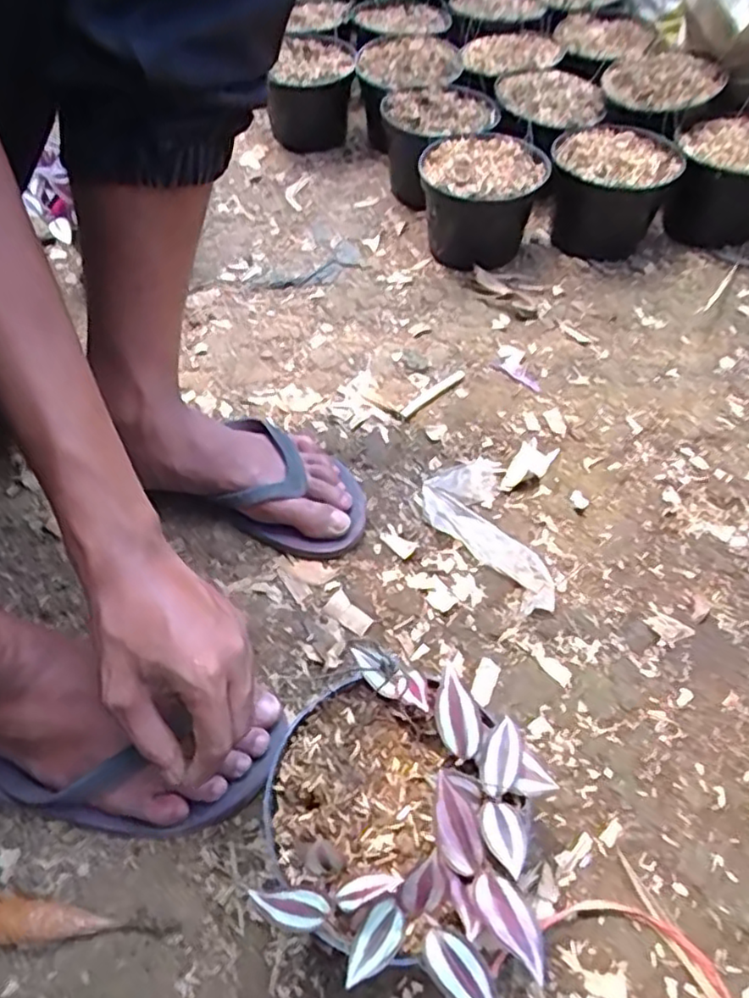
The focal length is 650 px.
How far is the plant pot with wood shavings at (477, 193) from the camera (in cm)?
80.8
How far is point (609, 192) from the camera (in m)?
0.75
